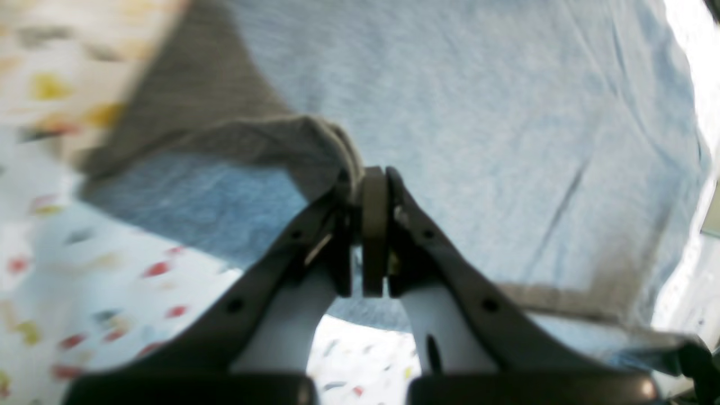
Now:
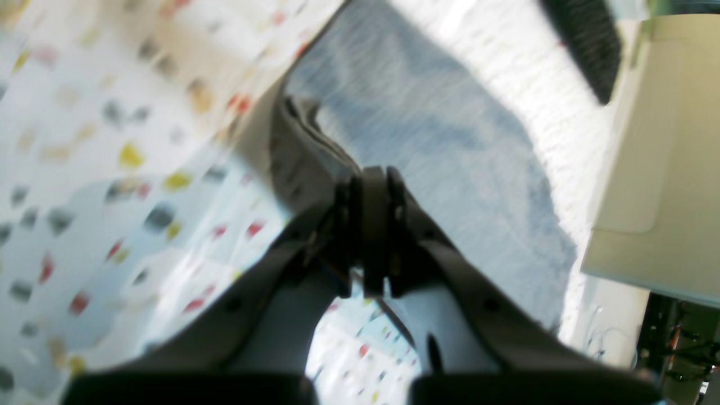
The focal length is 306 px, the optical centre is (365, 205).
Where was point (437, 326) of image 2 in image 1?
on the gripper
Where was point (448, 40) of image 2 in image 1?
out of view
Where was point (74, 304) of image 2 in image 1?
[8, 266]
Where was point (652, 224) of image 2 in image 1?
out of view
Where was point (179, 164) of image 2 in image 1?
[108, 91]
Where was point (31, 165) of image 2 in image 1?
out of view
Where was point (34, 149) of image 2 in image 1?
out of view
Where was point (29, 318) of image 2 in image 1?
out of view
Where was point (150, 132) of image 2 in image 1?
[59, 46]
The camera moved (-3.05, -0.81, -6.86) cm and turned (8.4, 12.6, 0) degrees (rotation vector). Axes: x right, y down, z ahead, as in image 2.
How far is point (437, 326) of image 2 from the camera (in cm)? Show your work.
Match in image 1: it moves with the camera, so can't triangulate
Depth by eye ≈ 7.7 cm
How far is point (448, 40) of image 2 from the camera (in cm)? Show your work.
Match in image 1: out of view, so can't triangulate
Depth by eye ≈ 30.8 cm
